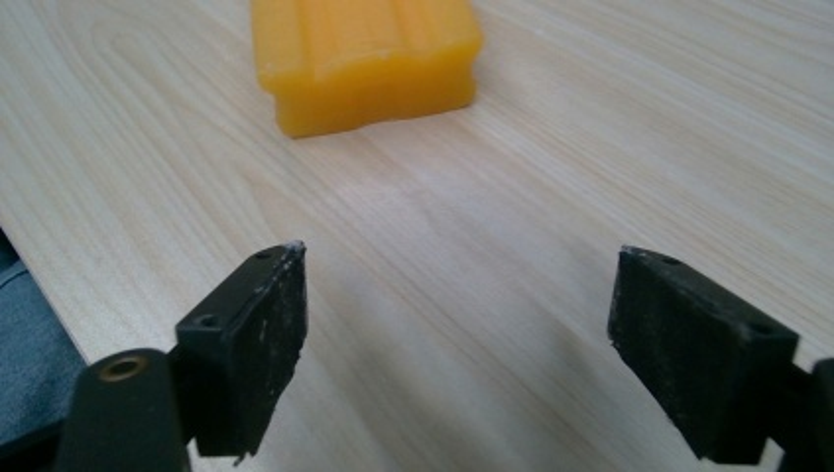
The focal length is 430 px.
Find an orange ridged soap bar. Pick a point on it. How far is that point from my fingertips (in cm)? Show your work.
Where the fingertips would meet: at (450, 260), depth ≈ 11.2 cm
Orange ridged soap bar: at (362, 61), depth ≈ 13.2 cm
Forward = object depth - fingertip depth = 13.2 - 11.2 = 2.0 cm
Right of the fingertips ≈ -2.5 cm
Down from the fingertips ≈ -6.0 cm
Distance = √(forward² + right² + down²) = √(2.0² + (-2.5)² + (-6.0)²) = 6.8 cm
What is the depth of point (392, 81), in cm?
13.8
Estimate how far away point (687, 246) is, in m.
0.13
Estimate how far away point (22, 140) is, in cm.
15.8
